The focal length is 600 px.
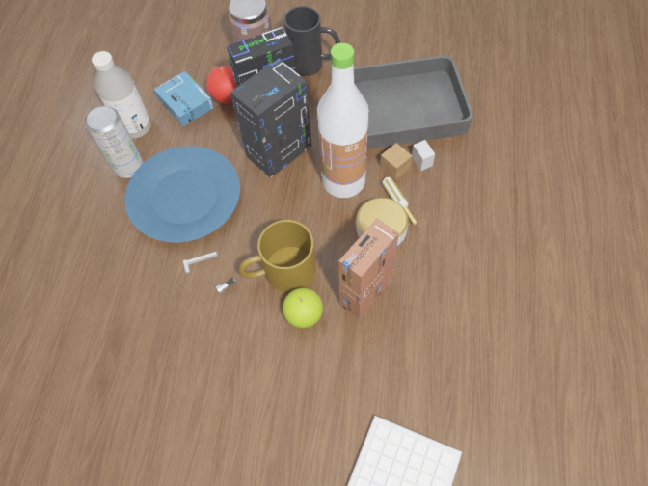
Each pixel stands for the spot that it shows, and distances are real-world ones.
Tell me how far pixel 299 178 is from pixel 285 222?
0.161 metres

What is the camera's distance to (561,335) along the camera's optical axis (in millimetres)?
909

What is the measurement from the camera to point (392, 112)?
1116 millimetres

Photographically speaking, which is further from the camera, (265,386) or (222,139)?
(222,139)

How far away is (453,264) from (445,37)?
51.0 cm

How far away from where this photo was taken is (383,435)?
32.89 inches

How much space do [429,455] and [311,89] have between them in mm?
694

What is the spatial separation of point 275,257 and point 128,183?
28.9cm

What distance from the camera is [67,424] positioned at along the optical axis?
0.878 meters

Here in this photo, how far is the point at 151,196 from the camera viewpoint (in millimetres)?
1046

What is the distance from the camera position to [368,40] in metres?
1.206

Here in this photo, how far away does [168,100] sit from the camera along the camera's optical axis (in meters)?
1.112

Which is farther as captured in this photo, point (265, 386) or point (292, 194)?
point (292, 194)

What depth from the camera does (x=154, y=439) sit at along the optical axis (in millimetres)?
863

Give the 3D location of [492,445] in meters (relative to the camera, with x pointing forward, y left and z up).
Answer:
(0.839, -0.238, -0.287)

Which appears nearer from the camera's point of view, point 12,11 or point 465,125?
point 465,125

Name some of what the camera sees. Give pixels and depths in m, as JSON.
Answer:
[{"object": "box", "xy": [367, 268], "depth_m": 0.796}, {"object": "cube", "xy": [395, 161], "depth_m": 1.023}, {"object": "tray", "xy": [414, 100], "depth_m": 1.128}, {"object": "bottle", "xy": [121, 94], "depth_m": 1.013}]

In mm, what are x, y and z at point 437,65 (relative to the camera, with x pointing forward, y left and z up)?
(1144, -218, 342)
